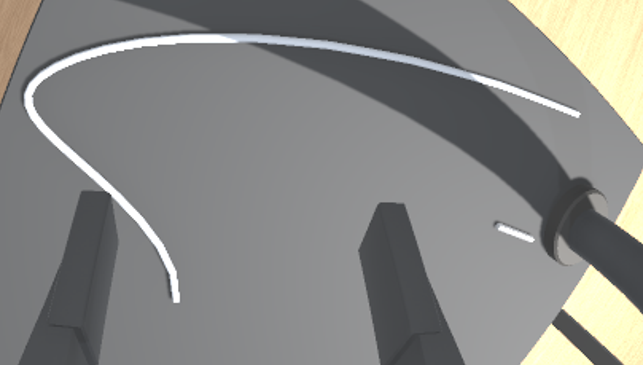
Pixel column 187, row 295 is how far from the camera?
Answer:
37.6 cm
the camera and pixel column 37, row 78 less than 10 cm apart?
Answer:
no
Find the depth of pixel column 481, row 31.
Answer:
37.7 cm
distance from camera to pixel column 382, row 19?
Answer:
34.6 cm
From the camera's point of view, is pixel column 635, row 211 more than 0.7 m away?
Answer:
yes
